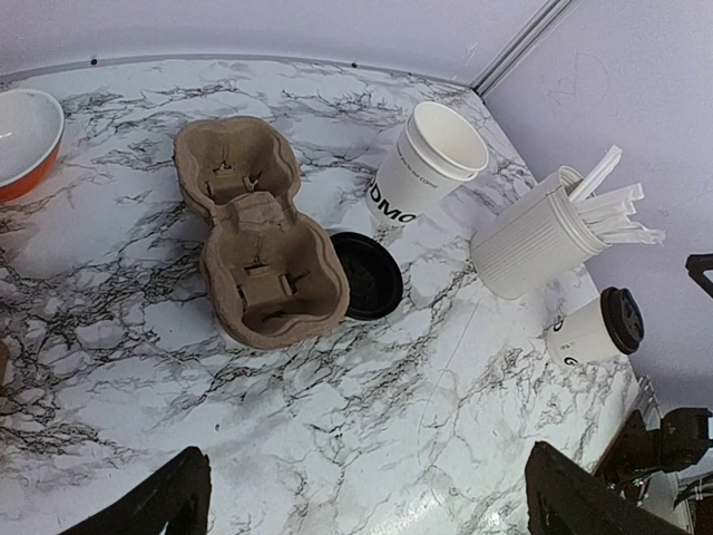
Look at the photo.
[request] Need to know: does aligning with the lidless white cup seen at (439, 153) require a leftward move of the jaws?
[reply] No
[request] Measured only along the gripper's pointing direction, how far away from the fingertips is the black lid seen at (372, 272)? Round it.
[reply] Roughly 0.28 meters.
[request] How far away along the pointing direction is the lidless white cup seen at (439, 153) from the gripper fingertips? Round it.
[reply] Approx. 0.26 meters.
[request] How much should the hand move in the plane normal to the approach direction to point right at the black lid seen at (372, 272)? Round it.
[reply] Right 0.01 meters; down 0.07 meters.
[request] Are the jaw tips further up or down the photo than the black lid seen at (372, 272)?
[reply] Down.
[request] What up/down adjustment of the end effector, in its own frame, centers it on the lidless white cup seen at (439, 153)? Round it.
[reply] Up 0.05 meters.
